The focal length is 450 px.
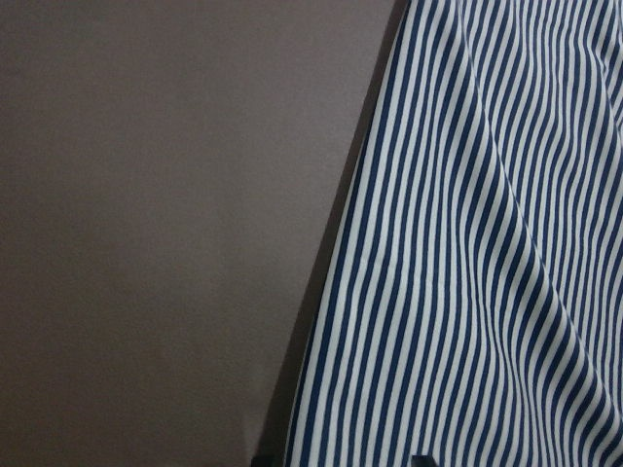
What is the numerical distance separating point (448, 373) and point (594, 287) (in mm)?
111

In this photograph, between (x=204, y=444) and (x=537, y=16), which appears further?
(x=537, y=16)

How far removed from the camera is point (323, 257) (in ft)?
0.619

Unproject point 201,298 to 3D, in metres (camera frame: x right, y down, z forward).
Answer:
(-0.041, 0.023, 0.167)

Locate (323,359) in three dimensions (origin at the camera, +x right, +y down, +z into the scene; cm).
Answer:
(0.5, 4.8, 17.6)

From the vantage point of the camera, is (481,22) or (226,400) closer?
(226,400)

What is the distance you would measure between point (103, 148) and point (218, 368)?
0.294ft

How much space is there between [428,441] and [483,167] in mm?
123

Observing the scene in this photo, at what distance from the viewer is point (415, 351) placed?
0.619 feet

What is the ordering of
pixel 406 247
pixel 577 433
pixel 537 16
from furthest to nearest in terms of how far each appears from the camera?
pixel 537 16 > pixel 577 433 > pixel 406 247

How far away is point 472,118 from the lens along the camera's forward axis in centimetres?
21.4

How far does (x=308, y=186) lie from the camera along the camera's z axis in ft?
0.624

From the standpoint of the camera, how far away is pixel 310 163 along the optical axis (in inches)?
7.55

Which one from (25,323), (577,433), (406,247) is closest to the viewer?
(25,323)

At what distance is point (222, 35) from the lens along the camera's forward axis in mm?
185

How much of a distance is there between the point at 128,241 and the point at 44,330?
0.127ft

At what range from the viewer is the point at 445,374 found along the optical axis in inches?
7.57

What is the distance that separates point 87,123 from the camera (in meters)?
0.161

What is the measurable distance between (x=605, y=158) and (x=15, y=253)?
286 mm

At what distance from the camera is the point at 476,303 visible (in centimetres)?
20.5

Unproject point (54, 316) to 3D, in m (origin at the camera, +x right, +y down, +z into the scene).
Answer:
(-0.085, 0.027, 0.149)

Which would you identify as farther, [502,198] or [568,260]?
[568,260]

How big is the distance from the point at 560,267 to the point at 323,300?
134 mm
